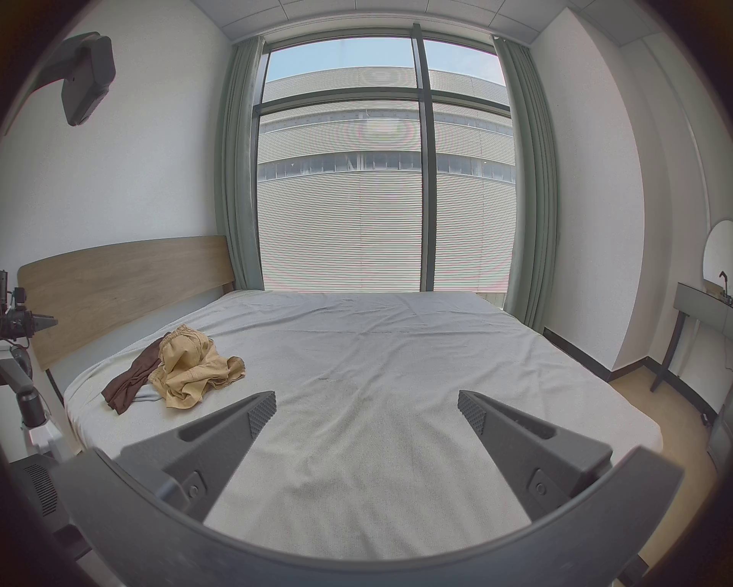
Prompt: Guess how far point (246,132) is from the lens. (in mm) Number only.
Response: 1142

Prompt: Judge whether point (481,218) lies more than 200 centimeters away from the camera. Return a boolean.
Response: false

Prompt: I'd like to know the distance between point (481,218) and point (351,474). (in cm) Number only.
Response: 169.2

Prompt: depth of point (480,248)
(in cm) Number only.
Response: 141.6

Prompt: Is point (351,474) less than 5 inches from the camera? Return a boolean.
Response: false

